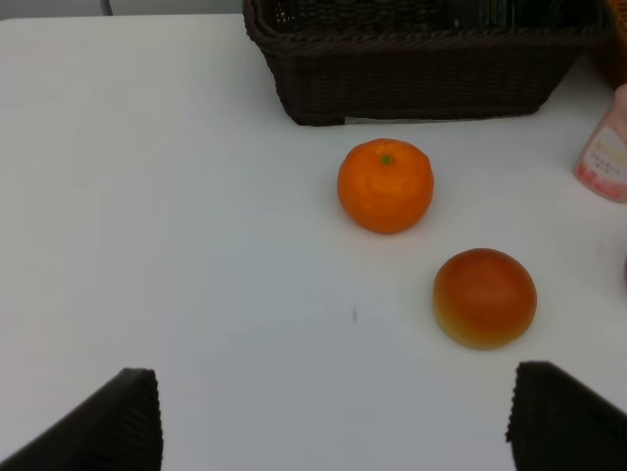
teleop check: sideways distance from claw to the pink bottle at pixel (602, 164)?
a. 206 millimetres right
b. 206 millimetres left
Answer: a
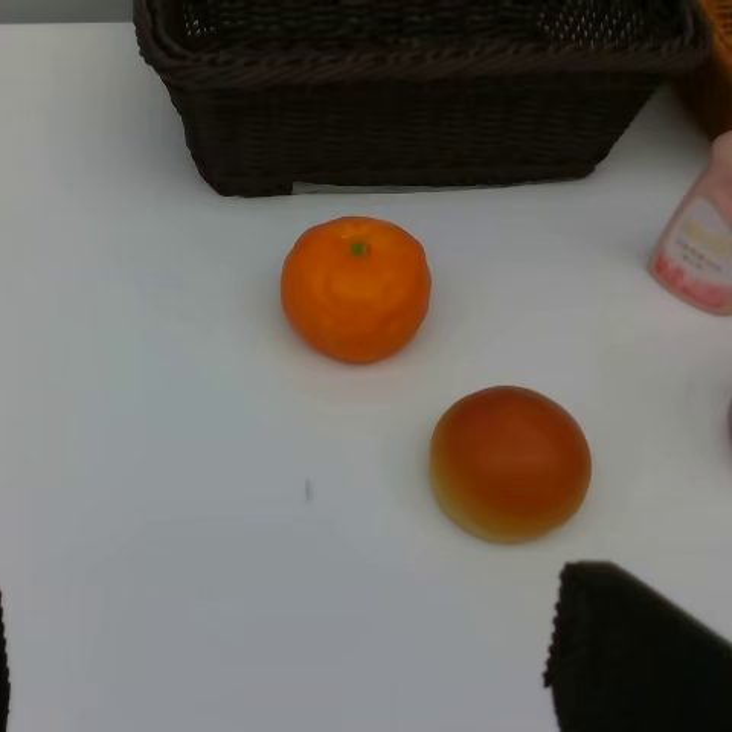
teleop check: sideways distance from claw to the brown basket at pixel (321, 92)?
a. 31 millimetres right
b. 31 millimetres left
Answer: a
